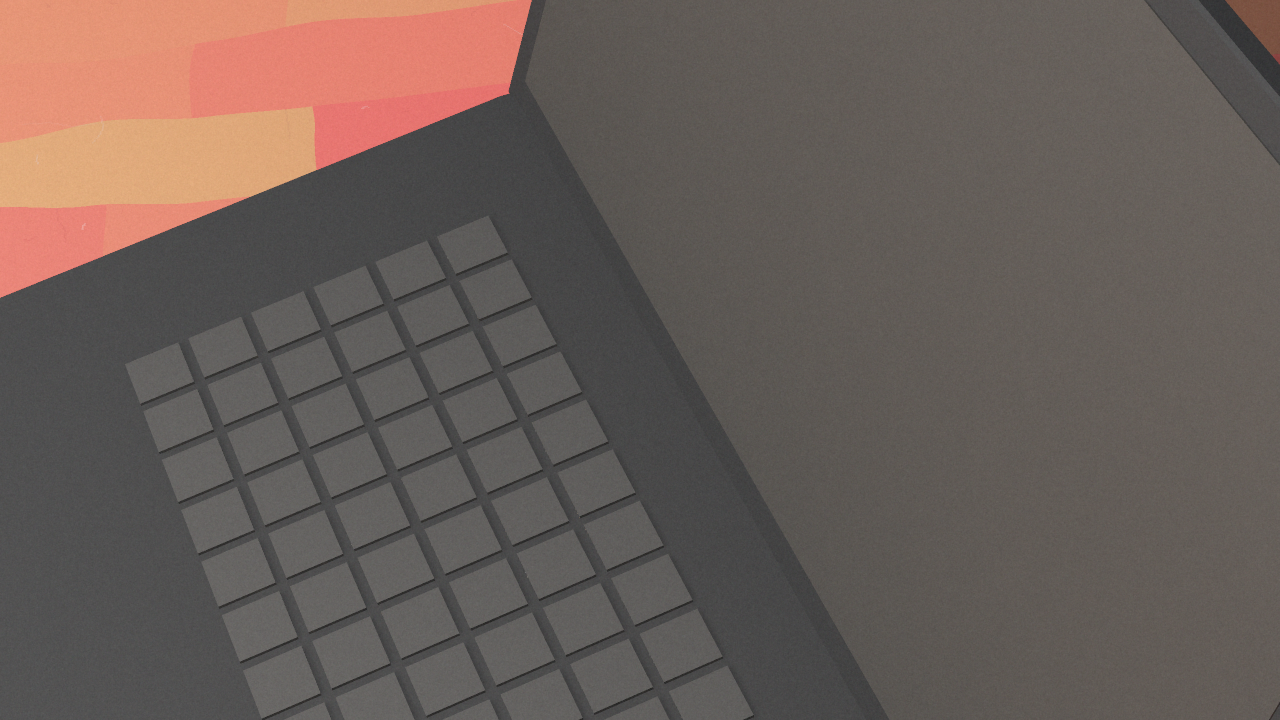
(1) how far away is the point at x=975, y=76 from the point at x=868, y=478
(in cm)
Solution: 10.9 cm
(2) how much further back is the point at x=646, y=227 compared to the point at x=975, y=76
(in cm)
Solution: Roughly 15.2 cm.
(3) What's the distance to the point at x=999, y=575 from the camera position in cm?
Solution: Roughly 60.3 cm.
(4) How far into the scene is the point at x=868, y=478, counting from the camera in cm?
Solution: Roughly 65.0 cm from the viewpoint.
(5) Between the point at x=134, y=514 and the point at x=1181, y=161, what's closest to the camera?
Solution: The point at x=1181, y=161 is nearer the lens.
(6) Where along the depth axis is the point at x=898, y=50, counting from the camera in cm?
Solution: About 61.8 cm.
